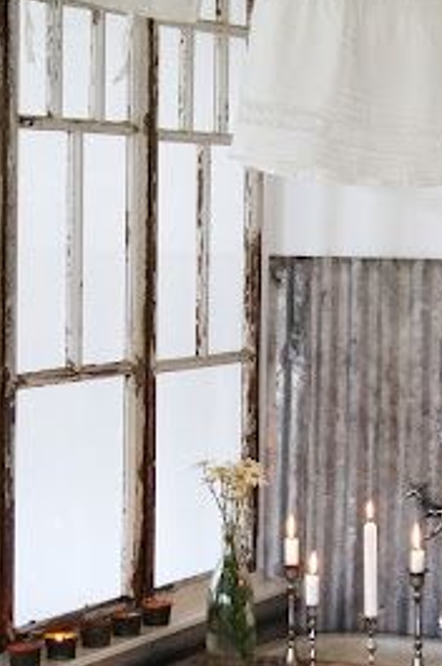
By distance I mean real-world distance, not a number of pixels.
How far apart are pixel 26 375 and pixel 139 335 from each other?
44cm

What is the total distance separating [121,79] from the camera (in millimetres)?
4769

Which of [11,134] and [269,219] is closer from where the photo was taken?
[11,134]

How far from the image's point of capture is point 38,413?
4628mm

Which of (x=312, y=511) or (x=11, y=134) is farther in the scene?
(x=312, y=511)

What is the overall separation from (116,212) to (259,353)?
0.79m

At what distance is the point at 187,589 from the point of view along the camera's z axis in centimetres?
530

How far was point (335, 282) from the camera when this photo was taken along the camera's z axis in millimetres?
5452

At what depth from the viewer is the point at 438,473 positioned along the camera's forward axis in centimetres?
534

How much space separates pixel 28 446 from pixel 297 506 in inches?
42.1

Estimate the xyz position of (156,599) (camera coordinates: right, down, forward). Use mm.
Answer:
(-144, 599, 5021)

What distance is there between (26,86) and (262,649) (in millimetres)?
1494

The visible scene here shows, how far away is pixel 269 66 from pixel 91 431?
2.95ft

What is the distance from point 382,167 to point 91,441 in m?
0.87

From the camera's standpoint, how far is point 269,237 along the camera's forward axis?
218 inches

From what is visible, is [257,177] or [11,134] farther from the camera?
[257,177]

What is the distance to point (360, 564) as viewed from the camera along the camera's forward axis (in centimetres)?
540

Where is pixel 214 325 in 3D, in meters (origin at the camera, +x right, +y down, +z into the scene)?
(-0.01, -0.02, 5.38)

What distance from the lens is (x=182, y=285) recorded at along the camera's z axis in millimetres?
5228

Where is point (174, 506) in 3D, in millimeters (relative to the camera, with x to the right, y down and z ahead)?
(-110, 412, 5310)

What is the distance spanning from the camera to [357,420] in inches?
213
